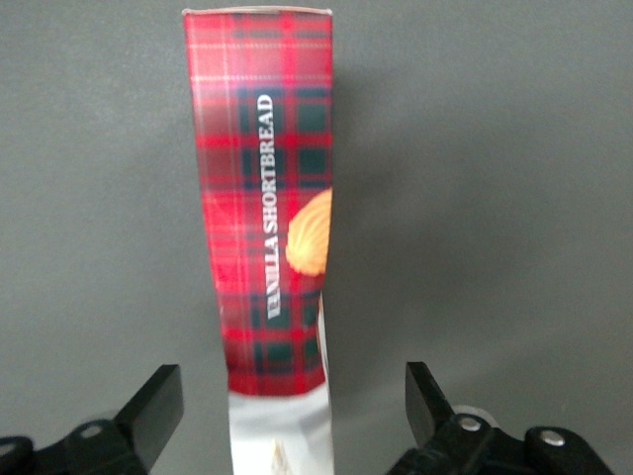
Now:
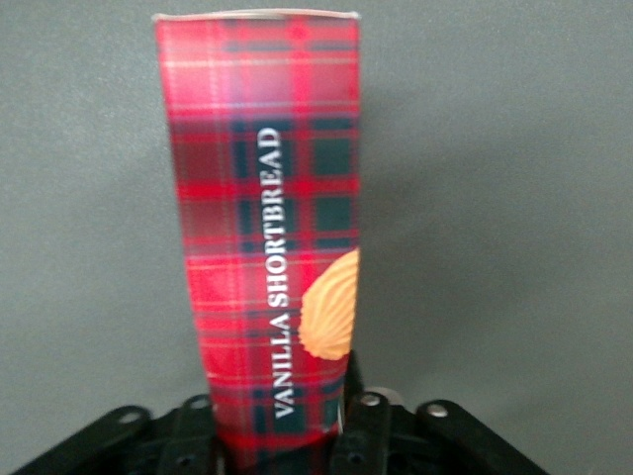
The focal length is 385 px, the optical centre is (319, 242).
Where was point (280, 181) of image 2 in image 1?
[273, 135]
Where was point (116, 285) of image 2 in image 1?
[143, 245]
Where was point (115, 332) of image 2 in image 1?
[144, 286]
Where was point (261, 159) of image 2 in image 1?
[259, 119]
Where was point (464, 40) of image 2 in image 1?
[437, 20]
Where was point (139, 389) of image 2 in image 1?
[166, 336]
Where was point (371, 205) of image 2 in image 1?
[360, 169]
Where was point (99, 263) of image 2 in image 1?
[128, 227]
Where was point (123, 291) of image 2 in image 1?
[149, 250]
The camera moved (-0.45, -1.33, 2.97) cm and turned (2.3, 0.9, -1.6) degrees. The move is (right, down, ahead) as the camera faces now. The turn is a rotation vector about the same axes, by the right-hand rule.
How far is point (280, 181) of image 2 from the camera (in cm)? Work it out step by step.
Same point in image 1: (273, 135)
Lens distortion: small
With the camera's turn undone = (273, 135) rotated by (-2.3, -0.9, 1.6) degrees = (270, 150)
Shift in y = 150 − 181 = -31 px
Pixels from centre = 150 − 242 = -92 px
Depth = (focal length × move down − pixels from centre × move ahead) / shift = (385 × (-1.33) − (-92) × 2.97) / (-31) = (-512.05 − (-273.24)) / (-31) = -238.81 / (-31) = 7.7 cm
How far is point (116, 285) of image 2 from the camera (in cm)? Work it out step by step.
Same point in image 1: (143, 245)
Lens distortion: small
With the camera's turn undone = (143, 245) rotated by (-2.3, -0.9, 1.6) degrees = (135, 256)
Shift in y = 256 − 285 = -29 px
Pixels from centre = 256 − 242 = 14 px
Depth = (focal length × move down − pixels from centre × move ahead) / shift = (385 × (-1.33) − 14 × 2.97) / (-29) = (-512.05 − 41.58) / (-29) = -553.63 / (-29) = 19.1 cm
